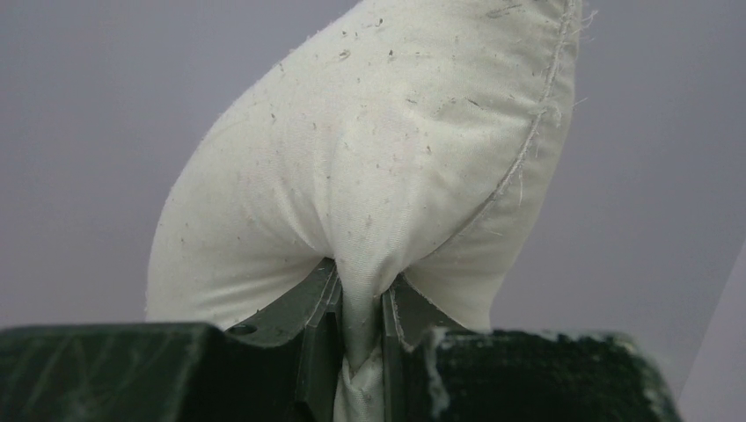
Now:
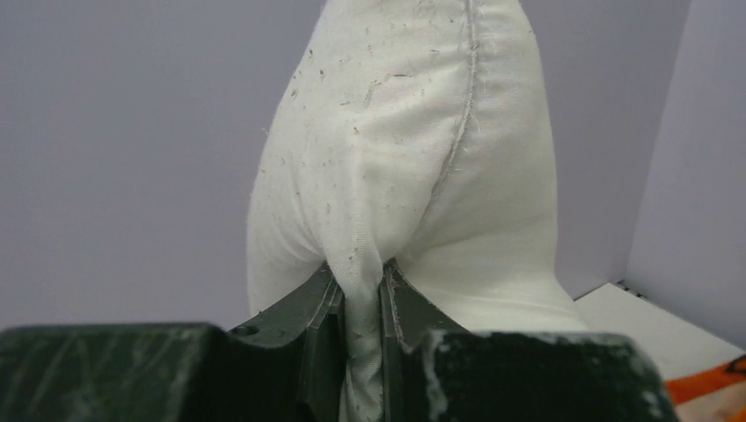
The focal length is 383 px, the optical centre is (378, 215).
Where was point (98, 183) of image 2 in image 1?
[8, 151]
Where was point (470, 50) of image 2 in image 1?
moved
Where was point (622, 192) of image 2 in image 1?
[674, 335]
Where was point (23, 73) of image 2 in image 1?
out of view
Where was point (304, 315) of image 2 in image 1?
on the gripper
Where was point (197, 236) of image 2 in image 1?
[109, 242]
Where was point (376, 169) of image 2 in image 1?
moved
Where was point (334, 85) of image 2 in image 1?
moved
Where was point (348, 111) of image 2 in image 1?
moved
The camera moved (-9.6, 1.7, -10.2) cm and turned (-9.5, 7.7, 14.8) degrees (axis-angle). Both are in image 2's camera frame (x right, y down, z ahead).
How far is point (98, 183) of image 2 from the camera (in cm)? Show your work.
Match in image 1: (8, 151)
Lens distortion: small
Corrected for the turn = (8, 151) rotated by (9.5, -7.7, -14.8) degrees = (-132, 193)
Disparity in x = -132 - 98 = -230 px
Pixels from centre = -132 - 378 = -510 px
Depth = (focal length * move right - pixels from centre * move ahead) / disparity = (383 * (-9.6) - (-510) * (-10.2)) / (-230) = (-3676.8 - 5202) / (-230) = -8878.8 / (-230) = 38.6 cm
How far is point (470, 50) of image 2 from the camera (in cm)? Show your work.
Match in image 1: it moved, so can't triangulate
Depth by eye: about 11.5 cm
